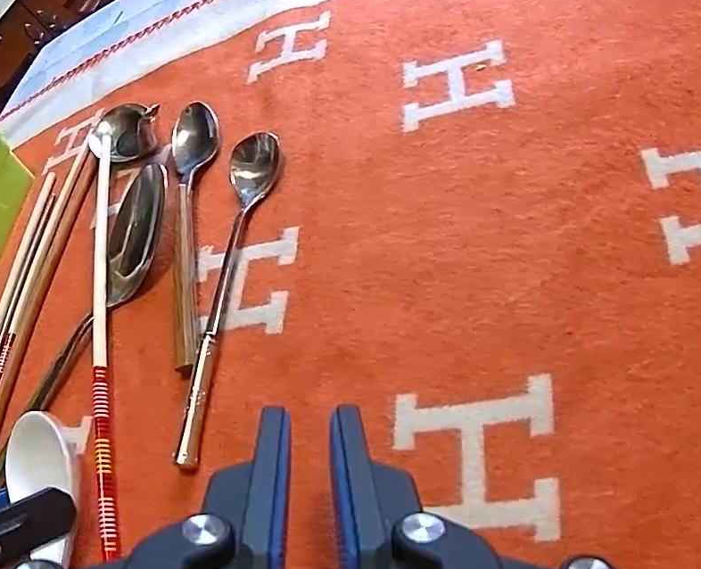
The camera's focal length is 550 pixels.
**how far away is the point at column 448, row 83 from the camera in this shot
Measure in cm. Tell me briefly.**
The camera is separated from the point at column 448, row 83 by 21.4 cm.

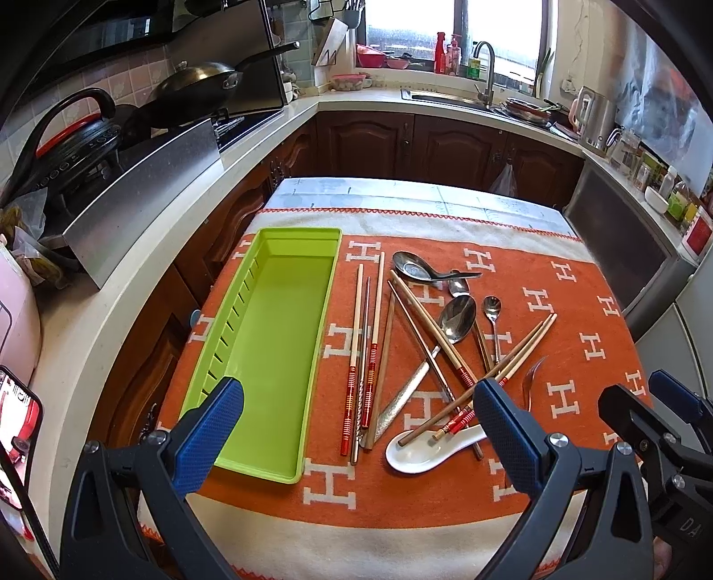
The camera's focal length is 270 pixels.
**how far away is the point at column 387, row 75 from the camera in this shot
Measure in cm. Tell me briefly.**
The camera is separated from the point at column 387, row 75 by 103.6 cm.

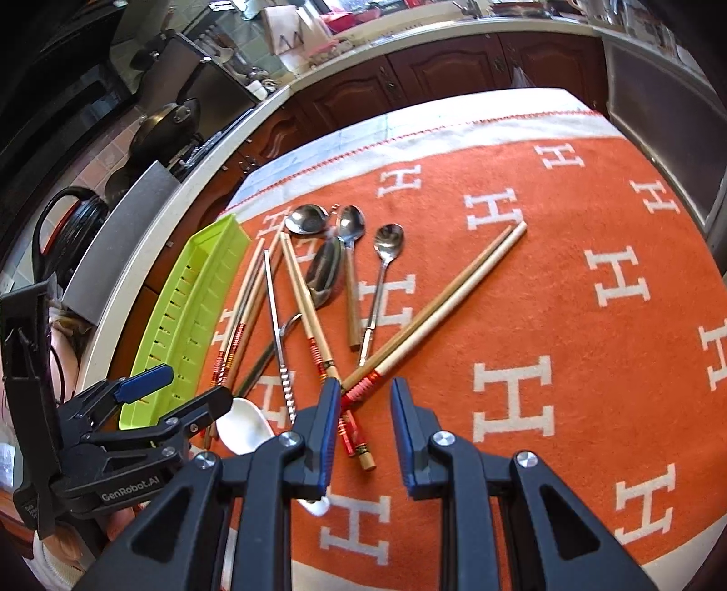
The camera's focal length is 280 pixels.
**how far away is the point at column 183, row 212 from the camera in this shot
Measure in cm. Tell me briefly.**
The camera is separated from the point at column 183, row 212 by 42.9 cm.

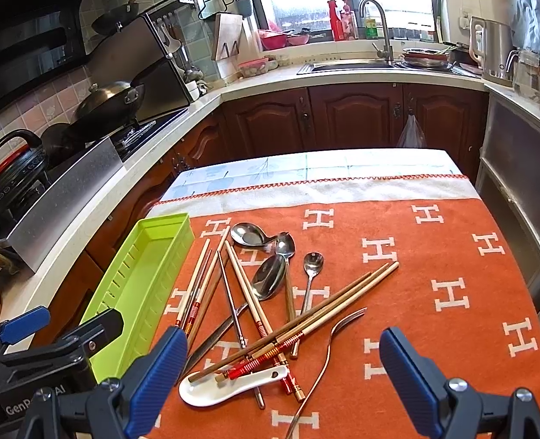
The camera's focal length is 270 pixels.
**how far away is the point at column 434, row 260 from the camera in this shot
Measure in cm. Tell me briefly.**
The camera is separated from the point at column 434, row 260 by 29.6 cm.

